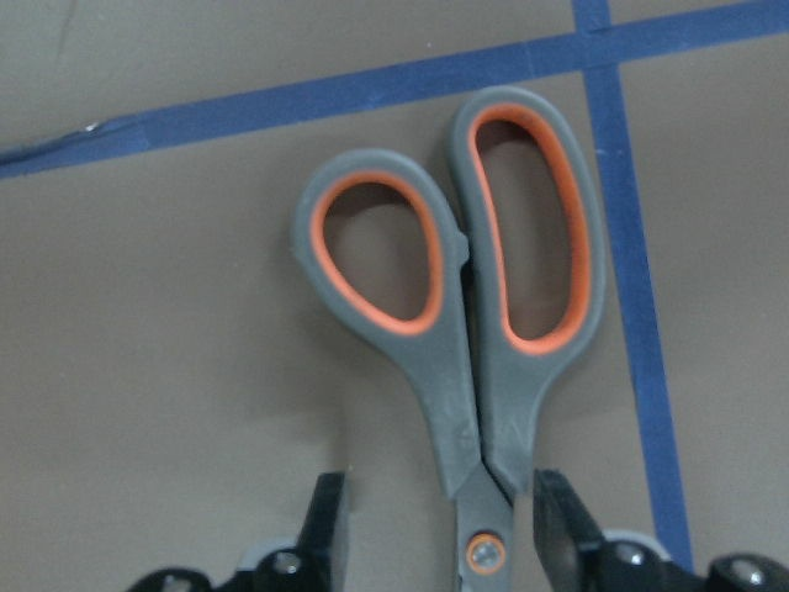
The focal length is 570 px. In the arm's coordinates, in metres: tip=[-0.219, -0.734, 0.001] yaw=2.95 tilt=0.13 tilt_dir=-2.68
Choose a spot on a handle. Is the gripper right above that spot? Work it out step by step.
Handle: pixel (519, 369)
Where the gripper would land: (439, 504)
Offset right in the picture ≈ 0.020 m
Offset up in the picture ≈ 0.040 m
Picture right, in the arm's axes = (cos(yaw), sin(yaw)) = (cos(2.95), sin(2.95)) = (-0.982, 0.190)
Picture up, in the arm's axes = (-sin(yaw), cos(yaw)) = (-0.190, -0.982)
Move = offset right × picture right + offset up × picture up = 0.020 × (-0.982, 0.190) + 0.040 × (-0.190, -0.982) = (-0.027, -0.035) m
New position = tip + move = (-0.219, -0.734) + (-0.027, -0.035) = (-0.246, -0.769) m
Distance to move = √((-0.027)² + (-0.035)²) = 0.044 m
Lined up (within 0.02 m)? 0.044 ≥ 0.02, so no
